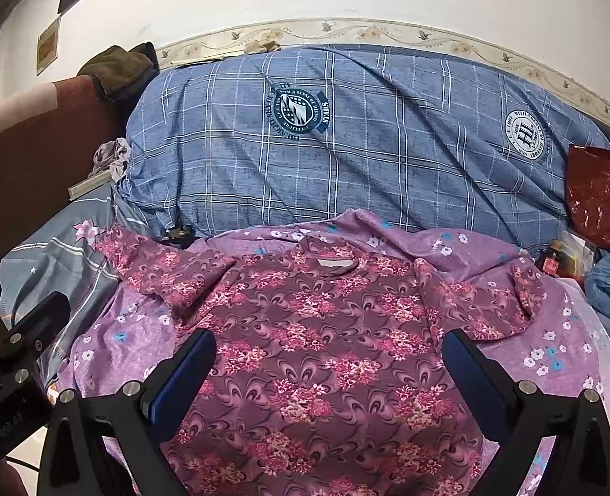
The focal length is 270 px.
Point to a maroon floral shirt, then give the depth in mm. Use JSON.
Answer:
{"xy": [323, 337], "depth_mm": 364}

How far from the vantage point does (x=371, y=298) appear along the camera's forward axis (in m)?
0.423

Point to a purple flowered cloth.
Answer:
[556,337]

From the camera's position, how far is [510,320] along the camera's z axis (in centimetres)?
35.1

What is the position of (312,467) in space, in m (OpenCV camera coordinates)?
(0.002, 0.226, 0.211)

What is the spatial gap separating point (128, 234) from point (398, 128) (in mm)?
651

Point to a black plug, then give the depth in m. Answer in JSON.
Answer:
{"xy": [180, 231], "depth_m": 0.610}

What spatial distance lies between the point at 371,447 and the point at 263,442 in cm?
11.8

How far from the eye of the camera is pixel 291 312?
411mm

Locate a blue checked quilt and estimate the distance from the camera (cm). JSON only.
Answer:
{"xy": [367, 139], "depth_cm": 52.8}

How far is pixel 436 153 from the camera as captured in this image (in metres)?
0.502

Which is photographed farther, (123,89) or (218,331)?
(123,89)

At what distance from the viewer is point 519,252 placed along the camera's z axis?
481mm

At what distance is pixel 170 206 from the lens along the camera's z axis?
60.9 centimetres

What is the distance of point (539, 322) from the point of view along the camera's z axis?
32.8 centimetres

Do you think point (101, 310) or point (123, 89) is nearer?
point (101, 310)

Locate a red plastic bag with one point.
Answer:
(609,196)

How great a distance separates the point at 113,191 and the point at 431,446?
0.862 metres

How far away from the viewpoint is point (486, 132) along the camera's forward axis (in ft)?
1.524

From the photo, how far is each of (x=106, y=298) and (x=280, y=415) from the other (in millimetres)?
412

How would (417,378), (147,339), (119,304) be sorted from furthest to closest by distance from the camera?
1. (119,304)
2. (147,339)
3. (417,378)

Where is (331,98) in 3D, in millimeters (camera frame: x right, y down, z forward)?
(52, -327, 521)
